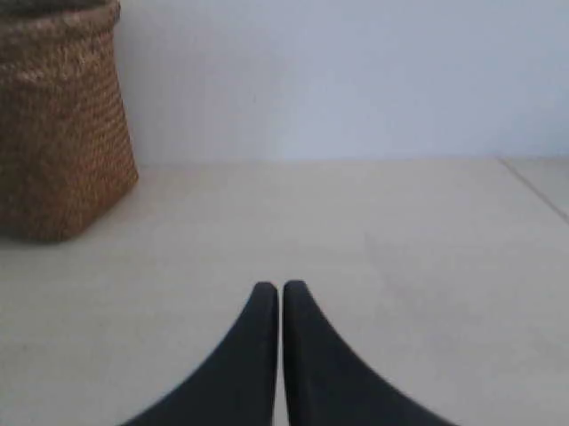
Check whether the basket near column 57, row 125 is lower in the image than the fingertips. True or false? false
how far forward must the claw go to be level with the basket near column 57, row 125 approximately 357 millimeters
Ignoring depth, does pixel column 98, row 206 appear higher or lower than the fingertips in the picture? higher
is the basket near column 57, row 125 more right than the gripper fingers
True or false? false
